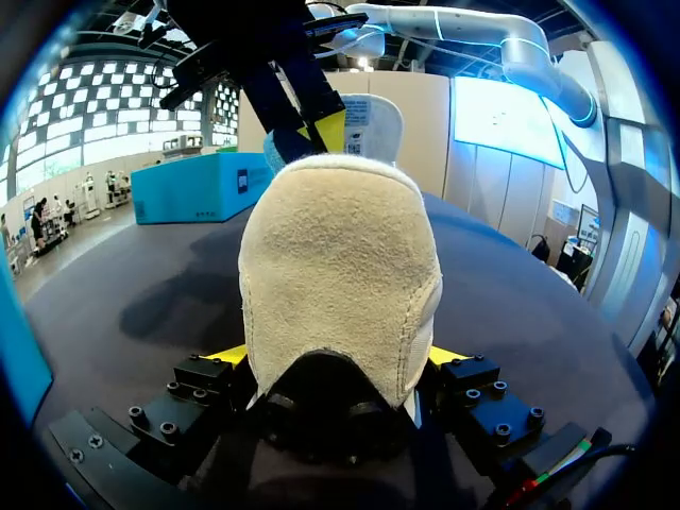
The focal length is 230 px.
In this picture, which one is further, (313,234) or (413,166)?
(413,166)

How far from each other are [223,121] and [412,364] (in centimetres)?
643.6

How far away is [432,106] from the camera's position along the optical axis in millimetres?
1652

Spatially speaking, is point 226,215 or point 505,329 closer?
point 505,329

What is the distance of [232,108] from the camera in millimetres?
4472

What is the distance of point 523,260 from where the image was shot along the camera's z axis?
308mm

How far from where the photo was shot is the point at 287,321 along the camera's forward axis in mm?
73

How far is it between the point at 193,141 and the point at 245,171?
3948 millimetres

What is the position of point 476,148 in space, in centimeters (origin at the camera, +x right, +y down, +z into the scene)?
(121.8, -98.8, 152.6)

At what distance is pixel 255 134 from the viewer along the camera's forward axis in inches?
89.02

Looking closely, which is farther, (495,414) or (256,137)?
(256,137)

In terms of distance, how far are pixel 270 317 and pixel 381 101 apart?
138 millimetres

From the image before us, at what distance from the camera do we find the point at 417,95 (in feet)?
5.413

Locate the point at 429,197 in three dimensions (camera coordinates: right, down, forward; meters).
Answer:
(0.367, -0.254, 0.826)

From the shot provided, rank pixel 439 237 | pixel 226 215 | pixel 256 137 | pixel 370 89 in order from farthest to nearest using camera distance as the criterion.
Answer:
pixel 256 137, pixel 370 89, pixel 226 215, pixel 439 237

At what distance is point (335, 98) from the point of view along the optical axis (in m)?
0.099

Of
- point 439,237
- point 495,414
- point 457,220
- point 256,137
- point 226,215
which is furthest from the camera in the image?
point 256,137

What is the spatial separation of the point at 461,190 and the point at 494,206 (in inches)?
19.49

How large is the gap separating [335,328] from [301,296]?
0.050ft

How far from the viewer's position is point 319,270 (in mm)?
72

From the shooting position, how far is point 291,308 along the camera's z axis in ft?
0.240

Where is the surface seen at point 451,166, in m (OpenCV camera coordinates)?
(1.094, -0.912, 1.849)

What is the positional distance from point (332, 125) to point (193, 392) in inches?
5.59
